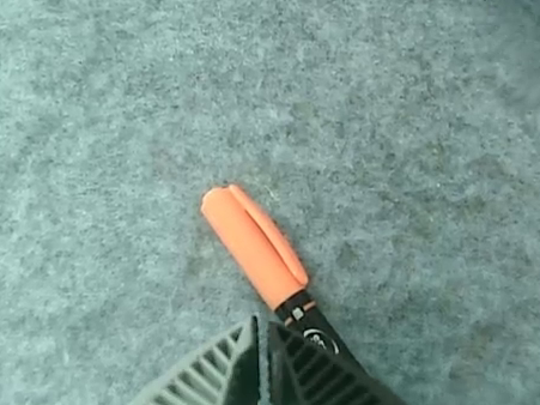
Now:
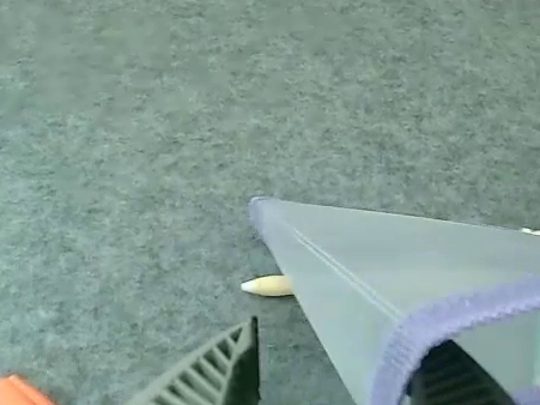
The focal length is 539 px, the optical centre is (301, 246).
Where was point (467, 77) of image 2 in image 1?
out of view
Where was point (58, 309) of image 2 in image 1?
[291, 113]
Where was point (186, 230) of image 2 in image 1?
[472, 37]
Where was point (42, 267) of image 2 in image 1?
[274, 55]
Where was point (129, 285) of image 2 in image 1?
[388, 100]
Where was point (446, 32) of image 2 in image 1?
out of view
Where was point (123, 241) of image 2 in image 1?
[384, 38]
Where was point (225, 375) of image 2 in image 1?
on the gripper
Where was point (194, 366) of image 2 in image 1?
on the gripper
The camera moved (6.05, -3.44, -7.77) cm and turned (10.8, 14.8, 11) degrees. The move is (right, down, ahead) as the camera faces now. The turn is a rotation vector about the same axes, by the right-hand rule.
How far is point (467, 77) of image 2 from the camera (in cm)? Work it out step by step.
In image 1: out of view, so can't triangulate
Estimated depth ≈ 43.3 cm
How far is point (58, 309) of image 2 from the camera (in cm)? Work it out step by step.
In image 1: (291, 113)
Lens distortion: small
With the camera's turn undone = (291, 113) rotated by (-10.8, -14.8, -11) degrees = (134, 232)
Parallax in y = 232 - 309 = -77 px
Pixels from centre = 232 - 246 = -14 px
Depth = (focal length · move down - pixels from centre · move ahead) / parallax = (539 · (-3.44) - (-14) · (-7.77)) / (-77) = (-1854.16 - 108.78) / (-77) = -1962.94 / (-77) = 25.5 cm
